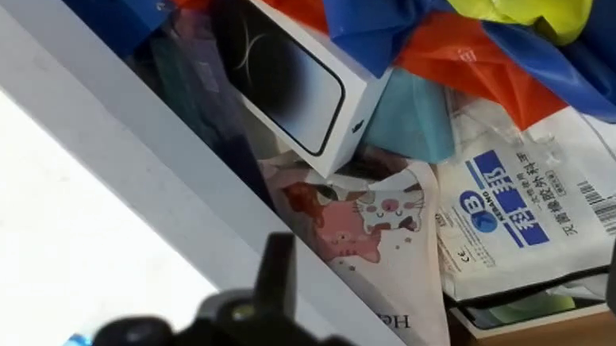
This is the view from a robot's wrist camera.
Prompt: What's the 3D distance the white phone box at pixel column 297, row 77 to the crinkly white packet at pixel column 583, row 212? Reply in plain English.
Response: A straight line from the white phone box at pixel column 297, row 77 to the crinkly white packet at pixel column 583, row 212 would be 210 mm long.

Prompt: What's the camera depth reading for the crinkly white packet at pixel column 583, row 212? Reply in plain English.
Response: The crinkly white packet at pixel column 583, row 212 appears at a camera distance of 376 mm.

Prompt: From this vantage point, how far off is the white phone box at pixel column 297, row 77? Reply in plain English.
Response: In camera coordinates, the white phone box at pixel column 297, row 77 has a depth of 393 mm.

